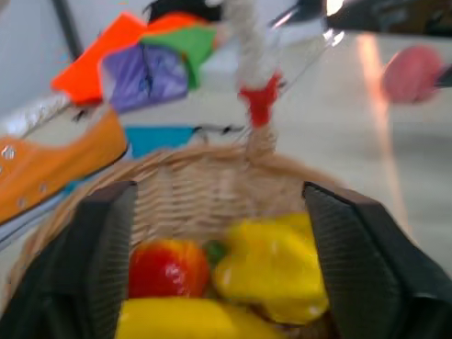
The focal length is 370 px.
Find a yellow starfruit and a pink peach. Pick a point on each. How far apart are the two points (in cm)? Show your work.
Yellow starfruit: pixel (276, 267), depth ≈ 21.2 cm
Pink peach: pixel (410, 73), depth ≈ 43.1 cm
Offset in the image plane ≈ 27.5 cm
Depth offset = 43.1 − 21.2 = 21.9 cm
Straight-line distance = √(offset in the image plane² + depth offset²) = √(27.5² + 21.9²) = 35.2 cm
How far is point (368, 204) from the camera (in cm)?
7.9
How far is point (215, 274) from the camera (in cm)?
23.3
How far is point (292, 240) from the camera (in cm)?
21.7
